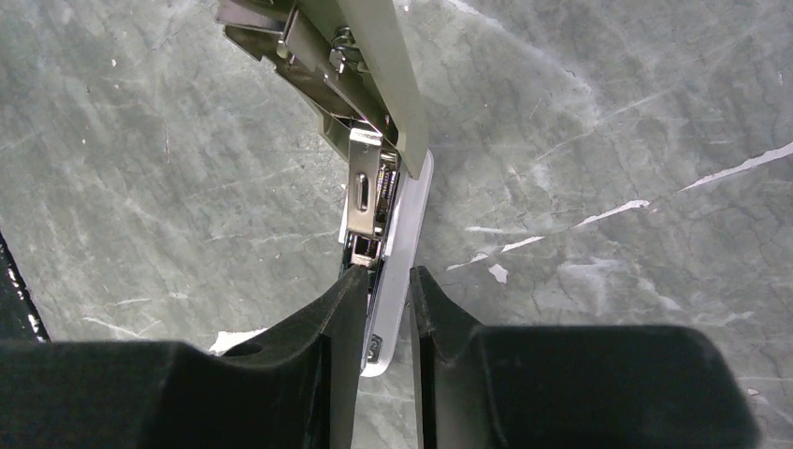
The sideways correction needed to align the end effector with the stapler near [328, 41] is 1.0 cm left.
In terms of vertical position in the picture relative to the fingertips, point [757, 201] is further up.
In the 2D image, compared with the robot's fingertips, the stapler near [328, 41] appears higher.
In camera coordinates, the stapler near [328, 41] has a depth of 8.5 cm.
